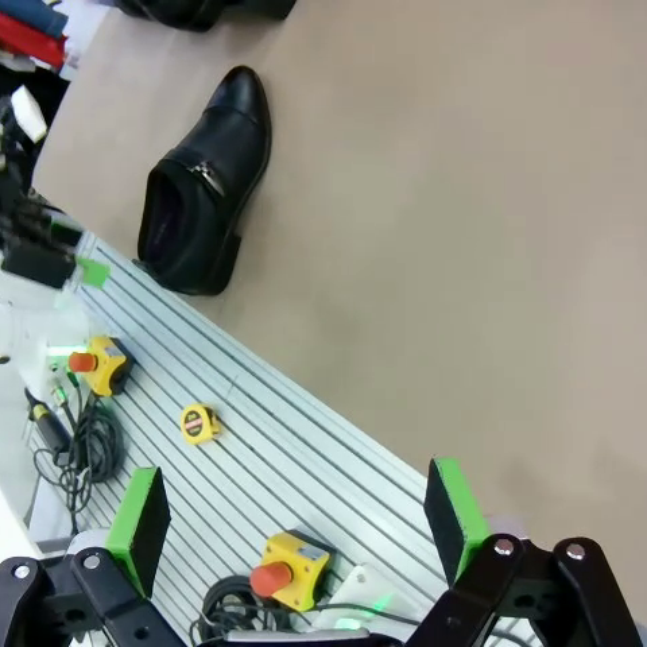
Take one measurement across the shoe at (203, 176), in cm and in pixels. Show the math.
True size ≈ 10.4 cm
Opposite edges: (158, 162), (252, 192)
Size in pixels = √((252 − 158)² + (192 − 162)²) = 99 px
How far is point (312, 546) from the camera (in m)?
0.569
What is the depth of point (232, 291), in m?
0.531
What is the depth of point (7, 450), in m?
1.889
